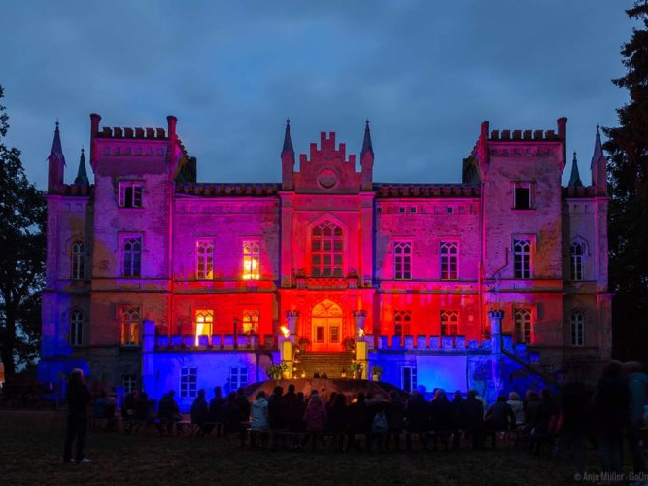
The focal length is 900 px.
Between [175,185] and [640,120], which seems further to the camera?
[175,185]

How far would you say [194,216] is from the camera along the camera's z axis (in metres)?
44.3

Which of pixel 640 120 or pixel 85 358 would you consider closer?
pixel 640 120

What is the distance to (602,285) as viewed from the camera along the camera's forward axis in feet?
143

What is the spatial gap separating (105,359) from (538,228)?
71.2 ft

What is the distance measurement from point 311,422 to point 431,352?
59.8 ft

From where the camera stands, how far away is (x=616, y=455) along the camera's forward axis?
1417 cm

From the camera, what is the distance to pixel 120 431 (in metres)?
27.2

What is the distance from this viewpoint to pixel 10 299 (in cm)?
5303

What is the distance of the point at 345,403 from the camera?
71.0 ft

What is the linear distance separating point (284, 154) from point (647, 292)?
2142 centimetres

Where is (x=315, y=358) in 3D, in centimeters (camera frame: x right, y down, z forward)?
(-39, 514, 4034)

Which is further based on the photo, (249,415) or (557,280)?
(557,280)

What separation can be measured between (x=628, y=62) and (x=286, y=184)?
61.2 ft

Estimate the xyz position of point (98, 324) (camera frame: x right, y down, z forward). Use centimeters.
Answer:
(-1075, 387, 4308)

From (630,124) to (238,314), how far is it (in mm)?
21488

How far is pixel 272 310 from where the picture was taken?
4356 cm

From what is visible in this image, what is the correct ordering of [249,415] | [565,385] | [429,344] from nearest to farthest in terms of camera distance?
[565,385], [249,415], [429,344]

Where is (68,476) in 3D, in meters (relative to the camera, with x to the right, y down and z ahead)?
(-4.38, 4.01, 15.50)

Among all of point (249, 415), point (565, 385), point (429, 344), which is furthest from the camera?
point (429, 344)

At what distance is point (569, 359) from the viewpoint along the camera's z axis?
43050mm

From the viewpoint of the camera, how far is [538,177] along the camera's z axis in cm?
4405

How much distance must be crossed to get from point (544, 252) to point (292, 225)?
12171mm
